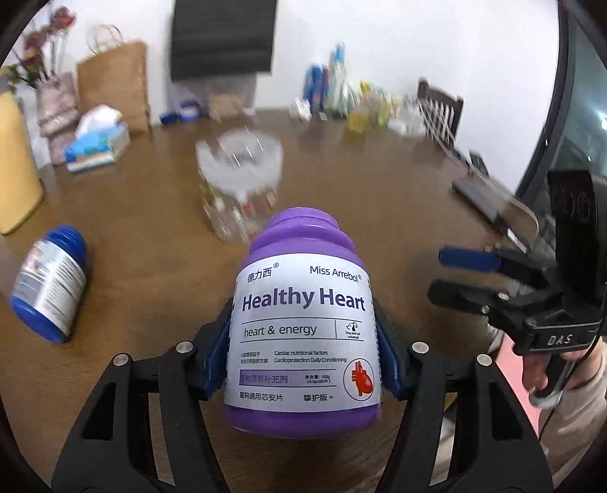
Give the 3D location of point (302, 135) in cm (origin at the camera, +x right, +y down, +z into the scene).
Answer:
(0.1, -23.4, 48.2)

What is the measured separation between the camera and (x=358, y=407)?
0.055m

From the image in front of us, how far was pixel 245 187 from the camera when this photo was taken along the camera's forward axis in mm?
173

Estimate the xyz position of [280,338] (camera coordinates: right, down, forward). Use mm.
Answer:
(-7, 30, 68)

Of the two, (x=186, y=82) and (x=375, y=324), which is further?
(x=186, y=82)

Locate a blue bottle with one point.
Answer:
(49, 281)

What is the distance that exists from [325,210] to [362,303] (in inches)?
8.07

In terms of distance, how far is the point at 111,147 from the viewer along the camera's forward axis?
311 millimetres

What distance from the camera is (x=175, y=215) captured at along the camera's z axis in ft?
0.790

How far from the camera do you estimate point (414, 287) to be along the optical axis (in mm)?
208

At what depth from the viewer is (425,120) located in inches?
30.30

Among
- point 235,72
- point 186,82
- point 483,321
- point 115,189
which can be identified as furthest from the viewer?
point 186,82

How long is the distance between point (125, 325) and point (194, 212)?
151mm

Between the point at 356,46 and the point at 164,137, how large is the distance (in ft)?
2.337

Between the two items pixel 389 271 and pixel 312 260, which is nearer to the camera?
pixel 312 260

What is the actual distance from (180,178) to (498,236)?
1.760 feet

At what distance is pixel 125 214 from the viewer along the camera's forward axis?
232 mm

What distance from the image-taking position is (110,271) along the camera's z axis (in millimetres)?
171
